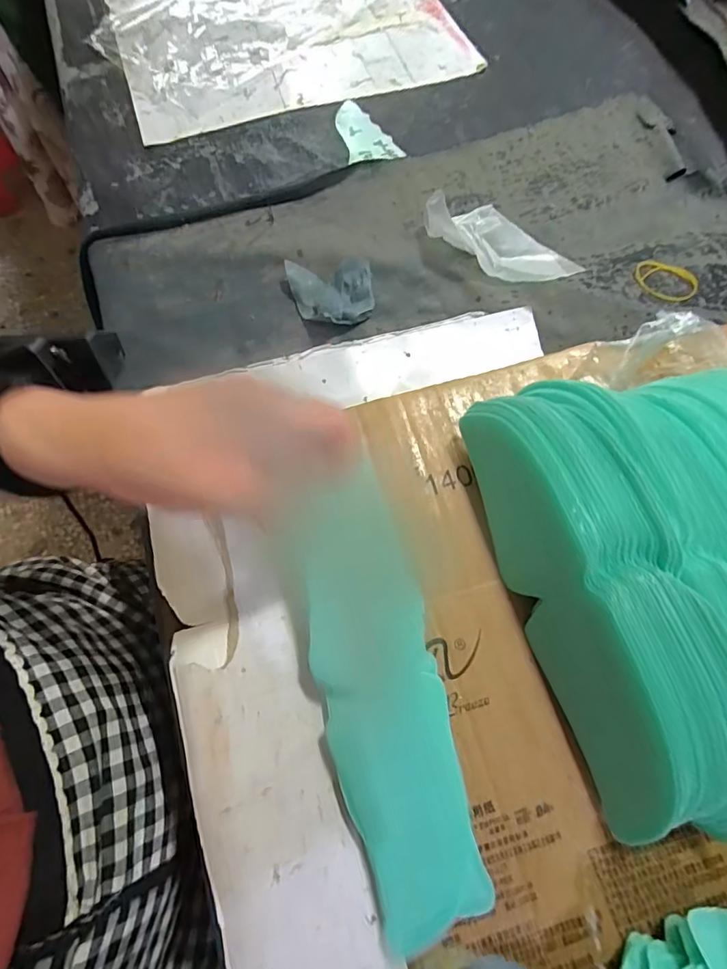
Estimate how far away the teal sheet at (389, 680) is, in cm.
27.1
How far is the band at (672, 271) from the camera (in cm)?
37.7
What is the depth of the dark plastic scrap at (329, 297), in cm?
36.1
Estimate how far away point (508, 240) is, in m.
0.363
